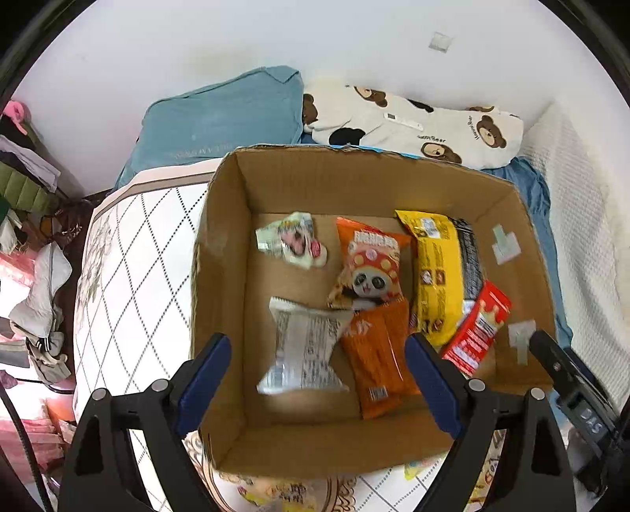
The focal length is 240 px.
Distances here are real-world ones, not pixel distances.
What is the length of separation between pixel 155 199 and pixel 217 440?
11.95 inches

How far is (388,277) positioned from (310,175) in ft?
0.407

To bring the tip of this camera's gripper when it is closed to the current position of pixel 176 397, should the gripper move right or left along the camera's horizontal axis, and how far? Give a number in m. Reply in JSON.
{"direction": "left", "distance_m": 0.046}

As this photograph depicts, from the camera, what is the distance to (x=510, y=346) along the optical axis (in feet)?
0.734

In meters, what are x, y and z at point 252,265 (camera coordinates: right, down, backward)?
(-0.070, 0.001, -0.255)

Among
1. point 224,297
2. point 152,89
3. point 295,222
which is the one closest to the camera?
point 224,297

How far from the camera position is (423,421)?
0.178m

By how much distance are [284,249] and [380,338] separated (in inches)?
5.13

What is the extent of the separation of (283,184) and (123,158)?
1.389 metres

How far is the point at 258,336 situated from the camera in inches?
9.07

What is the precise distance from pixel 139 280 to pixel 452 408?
0.321 meters

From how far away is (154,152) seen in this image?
0.709 m

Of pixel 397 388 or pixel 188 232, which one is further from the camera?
pixel 188 232

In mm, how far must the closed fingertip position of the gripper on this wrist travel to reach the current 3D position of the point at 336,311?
117

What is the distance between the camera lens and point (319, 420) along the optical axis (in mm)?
207

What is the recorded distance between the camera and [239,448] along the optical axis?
14.0 cm

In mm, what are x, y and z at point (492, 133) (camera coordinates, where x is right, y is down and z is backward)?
(726, -544, -703)

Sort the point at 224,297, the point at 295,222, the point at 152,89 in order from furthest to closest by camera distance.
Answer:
the point at 152,89, the point at 295,222, the point at 224,297

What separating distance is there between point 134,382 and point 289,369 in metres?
0.204

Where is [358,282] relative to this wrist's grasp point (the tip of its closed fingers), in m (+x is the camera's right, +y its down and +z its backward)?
(0.039, -0.017, -0.100)

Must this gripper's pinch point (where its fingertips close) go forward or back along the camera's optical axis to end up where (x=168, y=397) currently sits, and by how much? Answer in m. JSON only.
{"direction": "back", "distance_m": 0.070}

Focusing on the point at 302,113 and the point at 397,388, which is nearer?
the point at 397,388

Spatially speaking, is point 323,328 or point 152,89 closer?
point 323,328

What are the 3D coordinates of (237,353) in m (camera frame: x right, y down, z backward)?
(-0.075, 0.083, -0.206)

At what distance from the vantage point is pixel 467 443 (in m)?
0.042

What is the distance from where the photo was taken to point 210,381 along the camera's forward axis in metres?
0.080

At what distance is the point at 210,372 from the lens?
0.081 m
